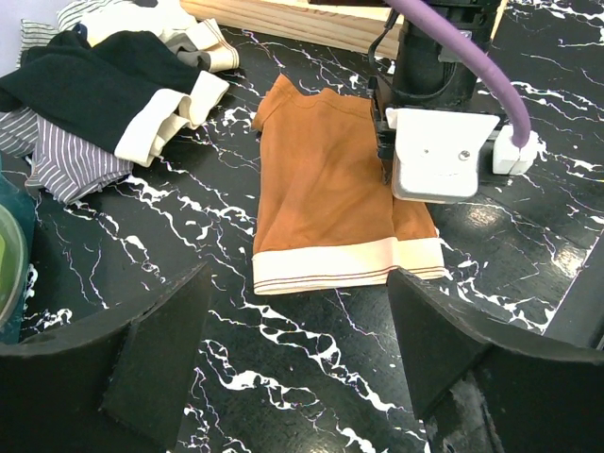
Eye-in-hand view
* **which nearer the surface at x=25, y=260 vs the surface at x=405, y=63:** the surface at x=405, y=63
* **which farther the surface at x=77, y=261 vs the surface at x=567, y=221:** the surface at x=77, y=261
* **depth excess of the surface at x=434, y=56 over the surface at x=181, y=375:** 11.3 cm
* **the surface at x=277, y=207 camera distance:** 35.5 cm
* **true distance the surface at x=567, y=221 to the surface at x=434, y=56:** 20.8 cm
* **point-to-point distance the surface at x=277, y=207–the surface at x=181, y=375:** 24.8 cm
